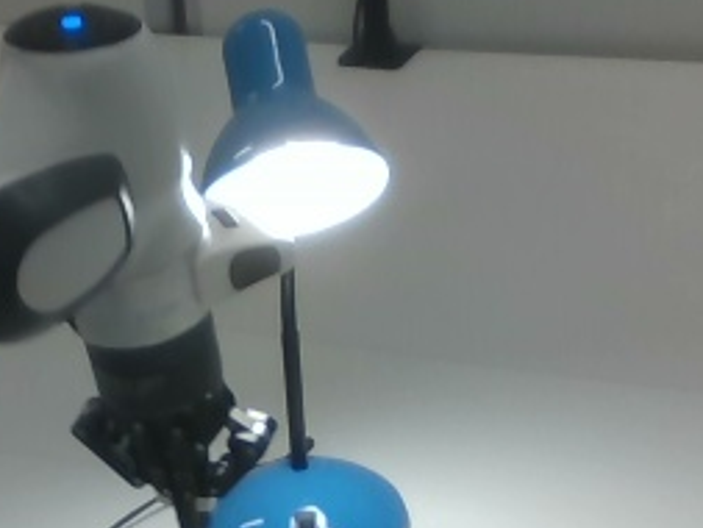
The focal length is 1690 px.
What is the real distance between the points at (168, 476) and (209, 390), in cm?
8.3
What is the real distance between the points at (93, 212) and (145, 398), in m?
0.161
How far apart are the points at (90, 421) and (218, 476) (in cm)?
8.5
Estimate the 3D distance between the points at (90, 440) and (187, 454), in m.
0.066
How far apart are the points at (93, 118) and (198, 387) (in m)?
0.193
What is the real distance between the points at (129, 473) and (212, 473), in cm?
5.2
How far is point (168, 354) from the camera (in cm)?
92.4
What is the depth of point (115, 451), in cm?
102.0
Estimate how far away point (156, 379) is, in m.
0.932
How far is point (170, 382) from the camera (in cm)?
93.5
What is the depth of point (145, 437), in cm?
98.9
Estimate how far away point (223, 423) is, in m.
0.970
